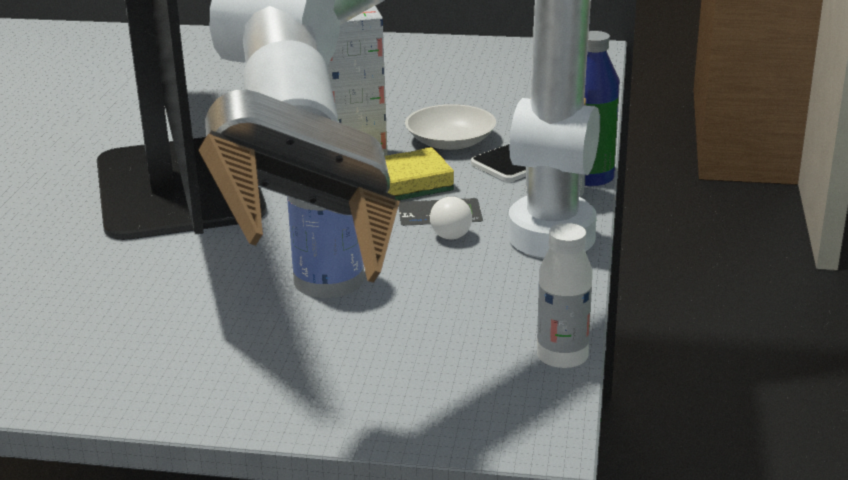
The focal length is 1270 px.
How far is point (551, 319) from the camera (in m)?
1.059
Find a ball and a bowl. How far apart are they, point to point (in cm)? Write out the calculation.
Ball: at (451, 218), depth ≈ 125.6 cm
Bowl: at (450, 126), depth ≈ 152.3 cm
Difference across the image ≈ 11.5 cm
Depth difference = 152.3 - 125.6 = 26.7 cm
Total distance = √(difference across the image² + depth difference²) = √(11.5² + 26.7²) = 29.1 cm
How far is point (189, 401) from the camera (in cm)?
104.5
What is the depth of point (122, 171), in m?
1.417
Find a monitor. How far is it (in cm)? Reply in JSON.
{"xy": [125, 169], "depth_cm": 142.2}
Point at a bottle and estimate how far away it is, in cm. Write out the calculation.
Position in the image: (564, 298)
Edge pixels: (561, 367), (568, 223)
Size in pixels = √((568 - 561)² + (367 - 223)²) = 144 px
Real size ≈ 12.6 cm
Depth = focal length · real size / size in pixels = 1270 · 12.6 / 144 = 111.1 cm
